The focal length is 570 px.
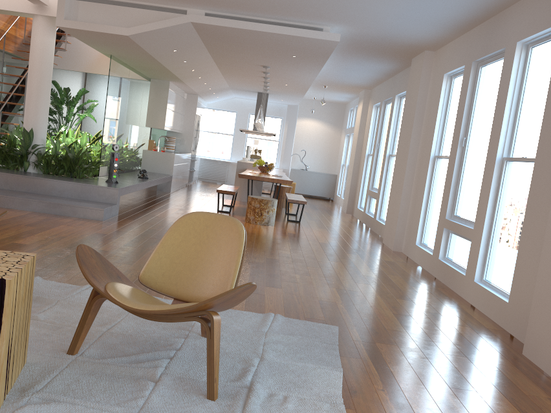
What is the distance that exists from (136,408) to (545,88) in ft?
13.1

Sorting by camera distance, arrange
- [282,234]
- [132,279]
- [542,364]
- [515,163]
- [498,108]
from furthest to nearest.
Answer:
[282,234]
[498,108]
[515,163]
[132,279]
[542,364]

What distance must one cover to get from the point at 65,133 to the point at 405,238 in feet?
18.1

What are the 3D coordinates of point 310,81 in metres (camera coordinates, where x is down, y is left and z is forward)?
(-2.36, -0.66, 10.92)

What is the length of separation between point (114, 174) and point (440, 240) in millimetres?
4592

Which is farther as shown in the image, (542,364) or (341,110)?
(341,110)

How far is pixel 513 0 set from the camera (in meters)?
5.14

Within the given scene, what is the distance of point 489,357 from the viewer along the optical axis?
3.72 metres

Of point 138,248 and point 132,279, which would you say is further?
point 138,248

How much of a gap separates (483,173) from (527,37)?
4.05 feet

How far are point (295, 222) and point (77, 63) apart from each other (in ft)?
20.3

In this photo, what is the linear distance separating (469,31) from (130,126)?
20.8 feet

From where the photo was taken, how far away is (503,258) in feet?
16.0

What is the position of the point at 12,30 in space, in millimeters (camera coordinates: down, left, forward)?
(-3202, 4784, 10306)

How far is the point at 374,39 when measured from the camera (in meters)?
7.42

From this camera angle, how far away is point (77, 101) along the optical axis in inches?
439

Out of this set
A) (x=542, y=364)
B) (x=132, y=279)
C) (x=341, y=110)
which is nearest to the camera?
(x=542, y=364)

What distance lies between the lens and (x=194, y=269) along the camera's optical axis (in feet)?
10.0

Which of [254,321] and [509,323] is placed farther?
[509,323]

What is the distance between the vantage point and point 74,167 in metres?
8.09

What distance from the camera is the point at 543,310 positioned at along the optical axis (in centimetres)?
372

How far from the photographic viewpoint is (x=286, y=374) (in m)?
2.93

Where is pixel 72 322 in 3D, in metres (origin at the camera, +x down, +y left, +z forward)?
(0.66, 1.16, 3.22)
